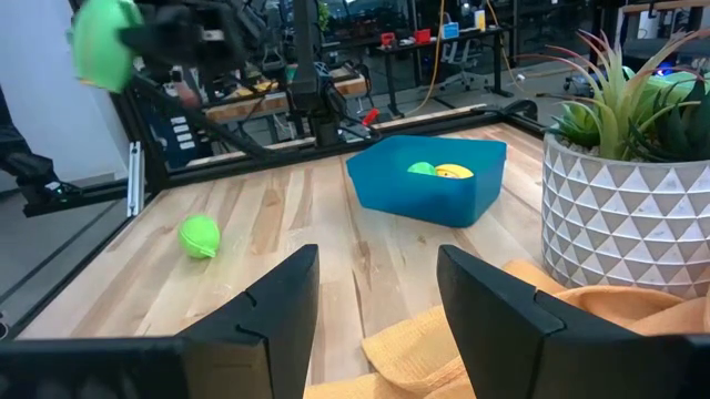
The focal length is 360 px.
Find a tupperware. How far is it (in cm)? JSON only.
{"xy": [427, 176], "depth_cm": 40.9}
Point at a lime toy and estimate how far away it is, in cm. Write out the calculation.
Pixel: (199, 235)
Edge pixels: (199, 214), (199, 258)
Span in pixels = 258 − 214 = 44 px
True span ≈ 5.9 cm
Depth = focal length × true span ÷ span in pixels = 360 × 5.9 ÷ 44 = 48.3 cm
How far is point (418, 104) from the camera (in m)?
4.601
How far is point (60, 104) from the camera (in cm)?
340.0
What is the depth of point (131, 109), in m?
0.677
